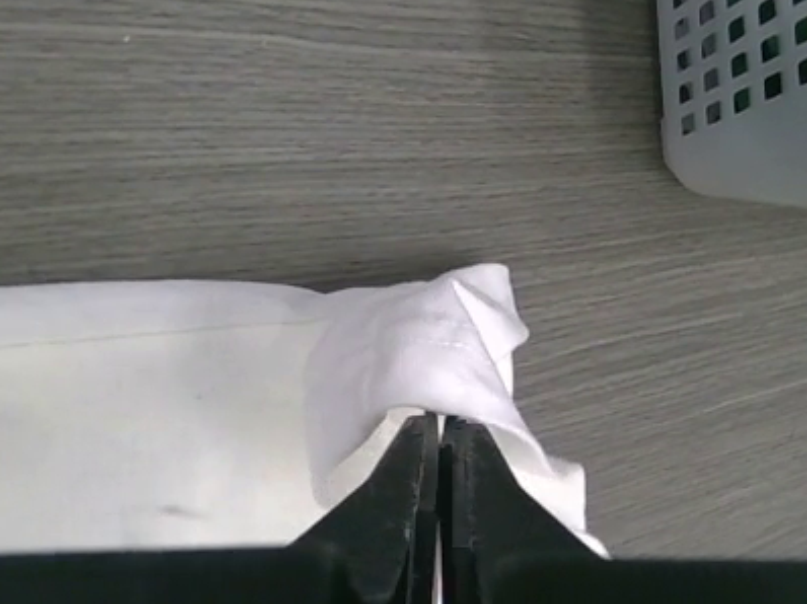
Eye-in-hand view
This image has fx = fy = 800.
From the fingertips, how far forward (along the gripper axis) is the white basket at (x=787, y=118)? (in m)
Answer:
0.103 metres
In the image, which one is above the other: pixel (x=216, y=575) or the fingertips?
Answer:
The fingertips
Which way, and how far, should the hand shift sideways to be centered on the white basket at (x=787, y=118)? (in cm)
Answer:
Right by 9.0 centimetres
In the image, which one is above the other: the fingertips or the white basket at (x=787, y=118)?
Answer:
The white basket at (x=787, y=118)
